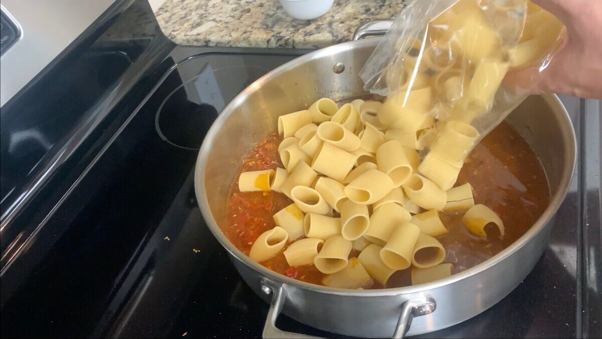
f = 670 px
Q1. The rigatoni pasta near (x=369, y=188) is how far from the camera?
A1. Roughly 58.3 cm from the viewpoint.

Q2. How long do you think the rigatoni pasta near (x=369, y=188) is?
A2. Looks like 4.3 cm.

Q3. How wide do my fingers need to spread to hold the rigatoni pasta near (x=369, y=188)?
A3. My estimate is 2.7 cm.

